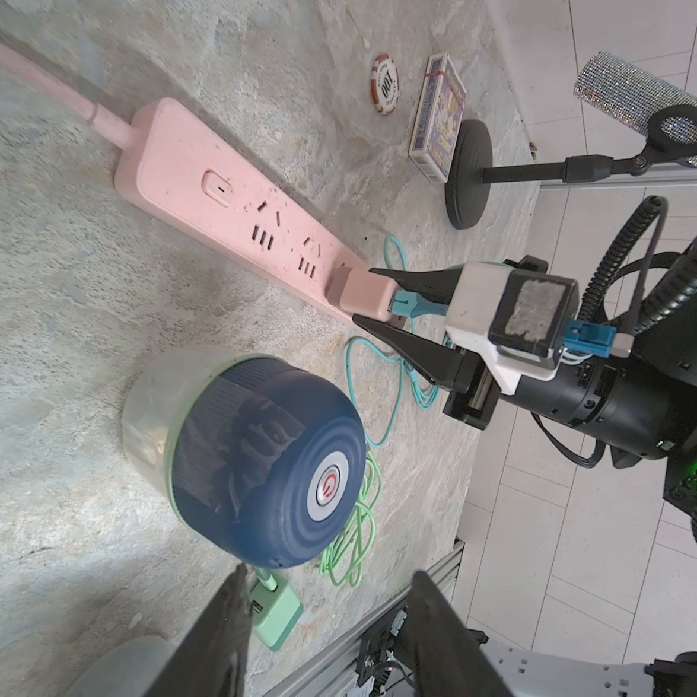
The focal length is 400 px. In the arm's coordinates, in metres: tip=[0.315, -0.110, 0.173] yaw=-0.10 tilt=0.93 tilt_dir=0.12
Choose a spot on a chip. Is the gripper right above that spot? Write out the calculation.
Chip: at (385, 83)
Going straight down, the gripper lands at: (62, 412)
Gap right in the picture ≈ 0.264 m
Gap up in the picture ≈ 0.185 m
Picture right, in the arm's axes = (cos(yaw), sin(yaw)) = (cos(-0.10), sin(-0.10)) = (0.995, -0.100)
Picture up, in the arm's axes = (-sin(yaw), cos(yaw)) = (0.100, 0.995)
Move = gap right × picture right + gap up × picture up = 0.264 × (0.995, -0.100) + 0.185 × (0.100, 0.995) = (0.281, 0.158) m
Target = tip + move = (0.315, -0.110) + (0.281, 0.158) = (0.596, 0.048) m
Distance to move = √(0.281² + 0.158²) = 0.322 m
Lined up (within 0.02 m)? 0.322 ≥ 0.02, so no
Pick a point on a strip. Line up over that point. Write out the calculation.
Strip: at (222, 194)
Going straight down, the gripper lands at: (62, 412)
Gap right in the picture ≈ 0.076 m
Gap up in the picture ≈ 0.093 m
Picture right, in the arm's axes = (cos(yaw), sin(yaw)) = (cos(-0.10), sin(-0.10)) = (0.995, -0.100)
Picture up, in the arm's axes = (-sin(yaw), cos(yaw)) = (0.100, 0.995)
Move = gap right × picture right + gap up × picture up = 0.076 × (0.995, -0.100) + 0.093 × (0.100, 0.995) = (0.085, 0.085) m
Target = tip + move = (0.315, -0.110) + (0.085, 0.085) = (0.400, -0.025) m
Distance to move = √(0.085² + 0.085²) = 0.120 m
Already lined up (within 0.02 m)? 0.120 ≥ 0.02, so no
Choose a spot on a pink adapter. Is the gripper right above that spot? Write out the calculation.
Pink adapter: at (356, 291)
Going straight down, the gripper lands at: (62, 412)
Gap right in the picture ≈ 0.172 m
Gap up in the picture ≈ 0.038 m
Picture right, in the arm's axes = (cos(yaw), sin(yaw)) = (cos(-0.10), sin(-0.10)) = (0.995, -0.100)
Picture up, in the arm's axes = (-sin(yaw), cos(yaw)) = (0.100, 0.995)
Move = gap right × picture right + gap up × picture up = 0.172 × (0.995, -0.100) + 0.038 × (0.100, 0.995) = (0.175, 0.021) m
Target = tip + move = (0.315, -0.110) + (0.175, 0.021) = (0.490, -0.089) m
Distance to move = √(0.175² + 0.021²) = 0.176 m
Lined up (within 0.02 m)? 0.176 ≥ 0.02, so no
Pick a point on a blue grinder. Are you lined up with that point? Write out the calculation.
Blue grinder: at (266, 461)
Going straight down, the gripper lands at: (62, 412)
Gap right in the picture ≈ 0.029 m
Gap up in the picture ≈ -0.001 m
Picture right, in the arm's axes = (cos(yaw), sin(yaw)) = (cos(-0.10), sin(-0.10)) = (0.995, -0.100)
Picture up, in the arm's axes = (-sin(yaw), cos(yaw)) = (0.100, 0.995)
Move = gap right × picture right + gap up × picture up = 0.029 × (0.995, -0.100) + (-0.001) × (0.100, 0.995) = (0.029, -0.004) m
Target = tip + move = (0.315, -0.110) + (0.029, -0.004) = (0.344, -0.114) m
Distance to move = √(0.029² + (-0.004)²) = 0.029 m
Lined up (within 0.02 m)? 0.029 ≥ 0.02, so no
